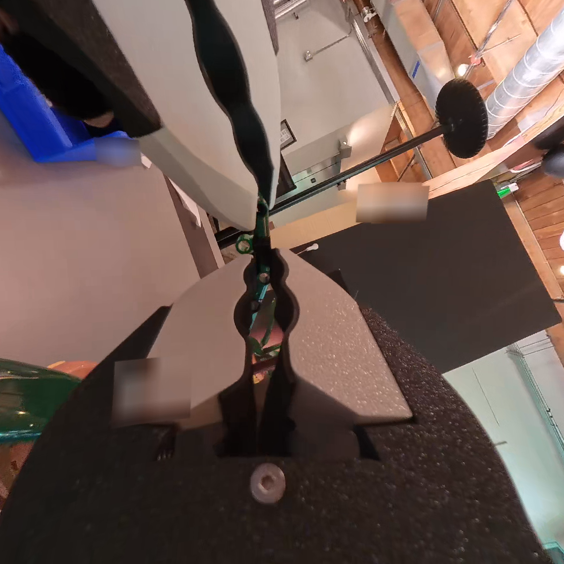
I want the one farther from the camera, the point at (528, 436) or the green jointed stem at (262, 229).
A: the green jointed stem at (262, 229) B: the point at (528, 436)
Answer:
B
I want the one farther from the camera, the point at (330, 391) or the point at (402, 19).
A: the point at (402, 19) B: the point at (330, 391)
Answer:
A
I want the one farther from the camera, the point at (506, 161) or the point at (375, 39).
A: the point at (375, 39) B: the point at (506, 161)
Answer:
A
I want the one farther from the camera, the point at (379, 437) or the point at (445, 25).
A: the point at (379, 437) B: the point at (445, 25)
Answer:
B
